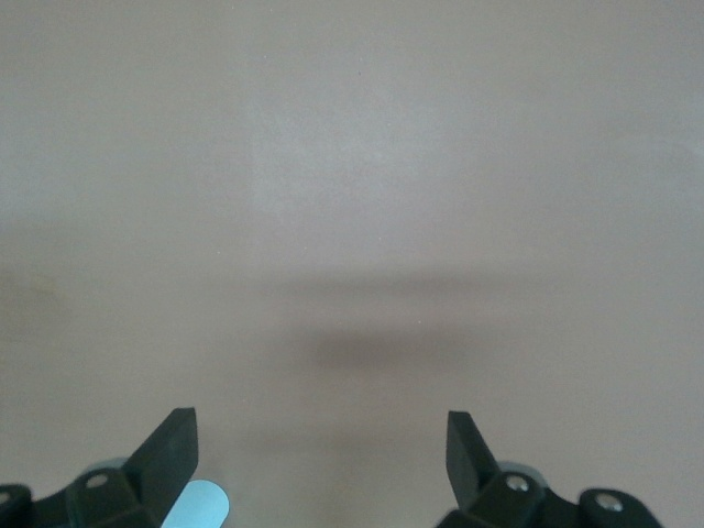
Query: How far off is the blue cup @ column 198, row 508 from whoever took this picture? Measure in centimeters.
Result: 53.4
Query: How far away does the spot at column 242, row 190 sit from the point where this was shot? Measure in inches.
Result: 20.9
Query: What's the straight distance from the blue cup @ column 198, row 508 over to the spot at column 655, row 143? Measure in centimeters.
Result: 72.6
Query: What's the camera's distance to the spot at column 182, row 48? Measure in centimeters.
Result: 50.7
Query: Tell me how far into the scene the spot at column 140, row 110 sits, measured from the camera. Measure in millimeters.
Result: 518
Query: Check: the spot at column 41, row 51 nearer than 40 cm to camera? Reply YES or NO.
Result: NO
